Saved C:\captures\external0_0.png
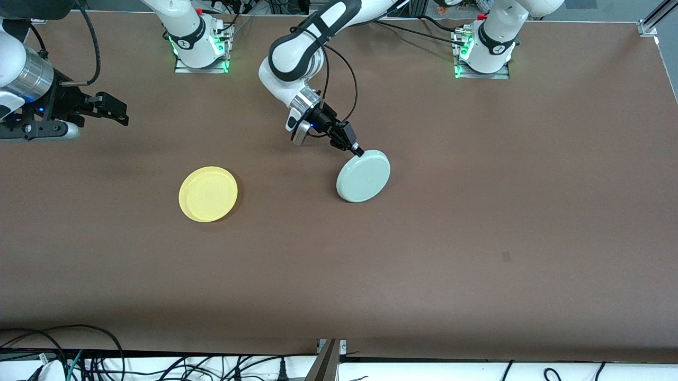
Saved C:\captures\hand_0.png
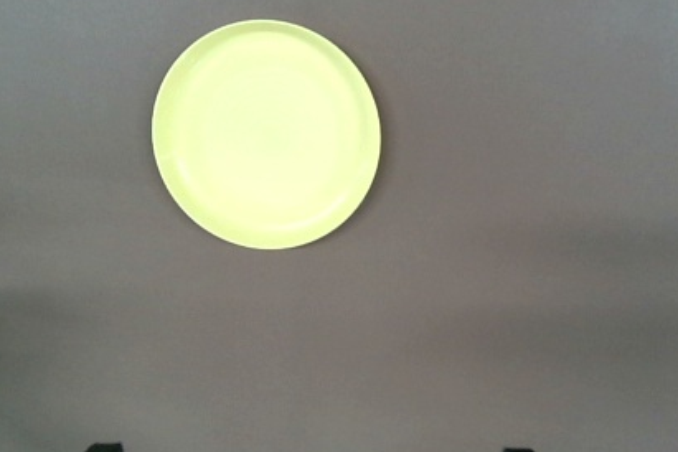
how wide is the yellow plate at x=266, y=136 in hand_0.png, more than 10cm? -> Yes
